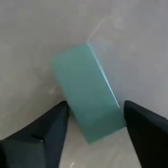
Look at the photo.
Estimate the left/right move needed to align the gripper with the teal block seen at <87, 88>. Answer in cm.
Roughly 0.9 centimetres to the left for the teal block seen at <87, 88>.

If I'm looking through this camera, how far away is the teal block seen at <87, 88>? Answer in cm.
Depth: 9.3 centimetres.

Vertical misalignment, gripper frame, to the teal block seen at <87, 88>: how much and which way? Answer in cm.
That's 2.0 centimetres up, gripper frame.

